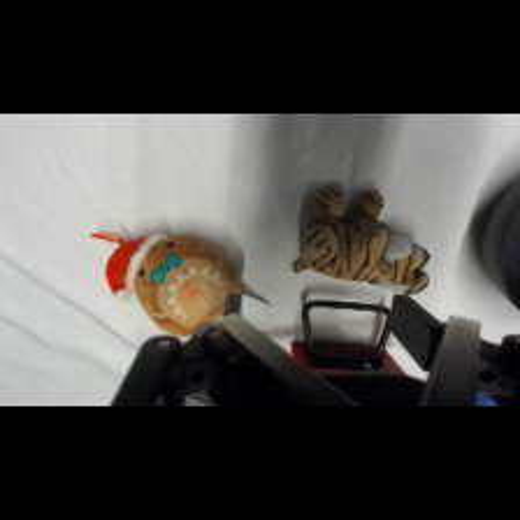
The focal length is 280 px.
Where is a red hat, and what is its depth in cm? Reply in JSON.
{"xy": [121, 268], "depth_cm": 29.2}
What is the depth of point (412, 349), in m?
0.129
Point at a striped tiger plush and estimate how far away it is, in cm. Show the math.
Position in the image: (356, 247)
Edges: (359, 280), (377, 193)
Size in pixels = sqrt((377 - 359)^2 + (280 - 193)^2) = 89 px
Real size ≈ 9.3 cm
Depth = focal length * real size / size in pixels = 280 * 9.3 / 89 = 29.3 cm
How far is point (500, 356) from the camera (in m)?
0.102
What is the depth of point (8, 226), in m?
0.327
